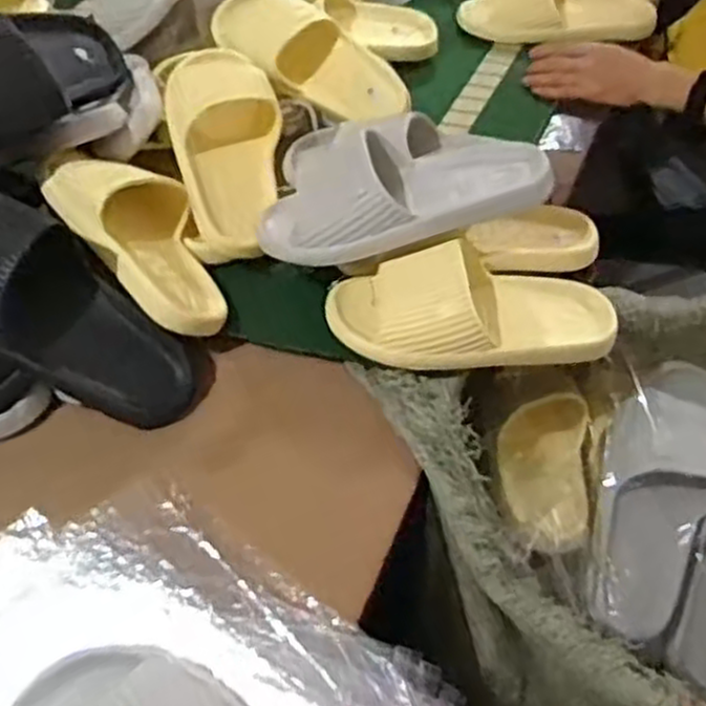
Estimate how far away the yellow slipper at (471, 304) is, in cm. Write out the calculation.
Edges: (324, 313), (609, 298)
Actual size across the view ≈ 25.7 cm
Apparent size = √((609 − 324)² + (313 − 298)²) = 285 px
Focal length ≈ 800 px
Distance = focal length × actual size ÷ apparent size = 800 × 25.7 ÷ 285 = 72.1 cm
